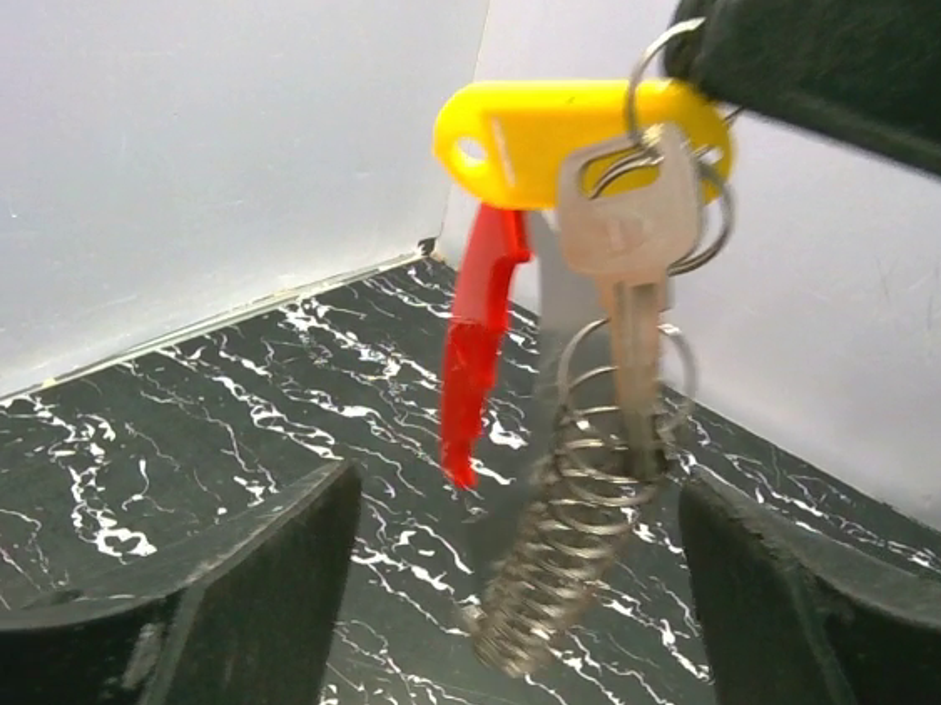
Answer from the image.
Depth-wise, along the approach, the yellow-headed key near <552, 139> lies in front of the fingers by 1.1 centimetres.
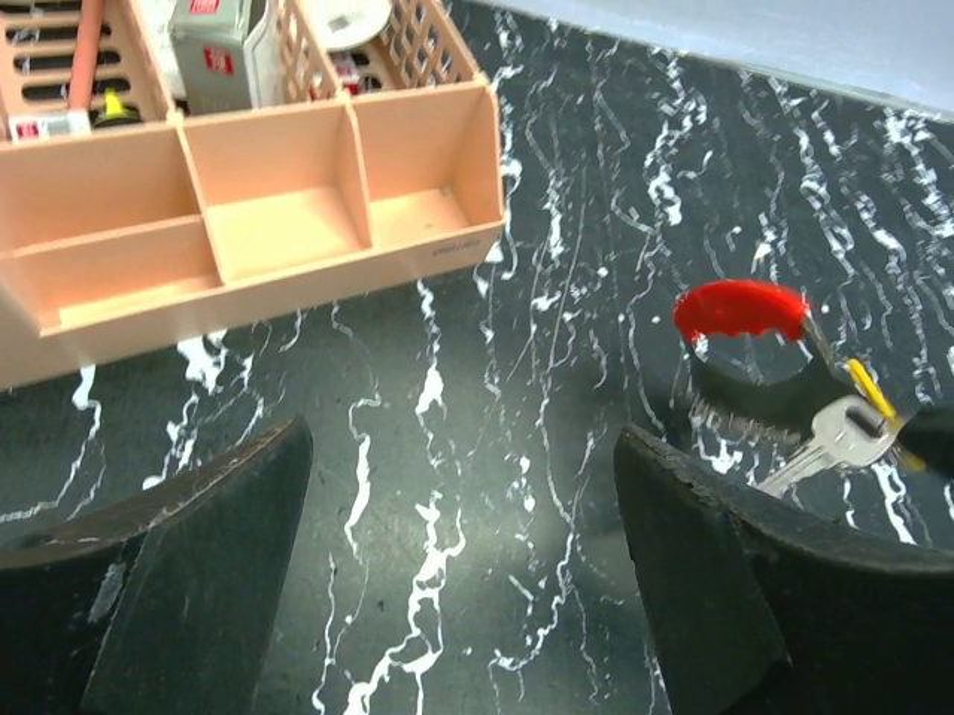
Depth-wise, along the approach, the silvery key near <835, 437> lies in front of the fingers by 4.9 centimetres.
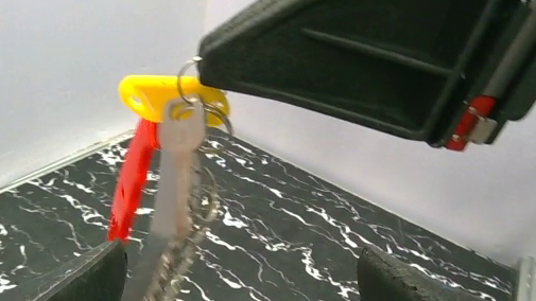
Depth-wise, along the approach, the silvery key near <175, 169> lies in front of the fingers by 2.2 centimetres.
